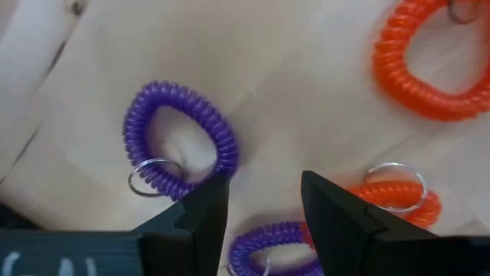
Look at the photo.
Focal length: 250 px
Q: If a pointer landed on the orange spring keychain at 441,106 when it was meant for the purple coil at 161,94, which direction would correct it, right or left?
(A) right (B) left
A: B
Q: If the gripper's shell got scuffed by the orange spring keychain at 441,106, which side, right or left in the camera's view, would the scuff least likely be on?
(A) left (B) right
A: A
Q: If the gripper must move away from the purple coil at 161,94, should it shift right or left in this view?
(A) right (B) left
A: A
